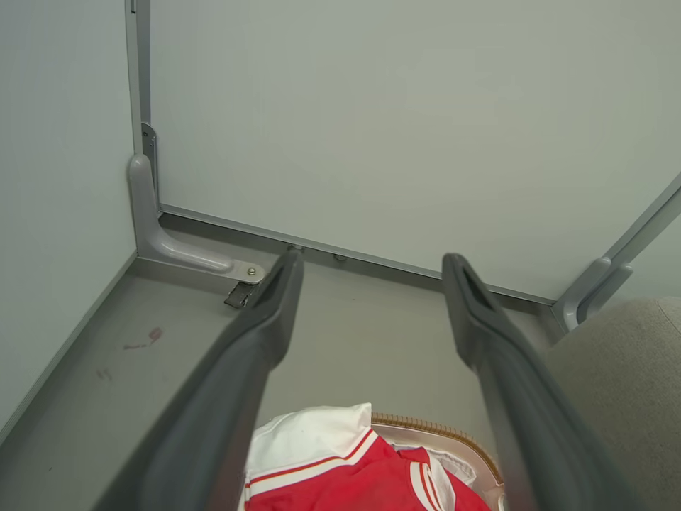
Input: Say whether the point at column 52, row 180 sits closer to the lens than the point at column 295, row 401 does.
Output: yes
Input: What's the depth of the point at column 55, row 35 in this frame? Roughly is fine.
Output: Somewhere near 0.30 m.
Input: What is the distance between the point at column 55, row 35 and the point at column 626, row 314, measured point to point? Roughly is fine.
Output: Around 0.78 m, point to point.
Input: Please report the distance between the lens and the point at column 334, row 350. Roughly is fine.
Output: I'd say 0.66 m.
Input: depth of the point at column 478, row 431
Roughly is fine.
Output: It's about 0.61 m away.
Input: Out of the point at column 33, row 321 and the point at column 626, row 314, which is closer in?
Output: It looks like the point at column 33, row 321 is nearer.
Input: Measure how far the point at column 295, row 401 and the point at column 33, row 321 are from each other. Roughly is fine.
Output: Close to 0.36 m.
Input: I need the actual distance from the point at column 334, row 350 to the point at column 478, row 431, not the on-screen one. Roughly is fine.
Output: About 0.30 m apart.
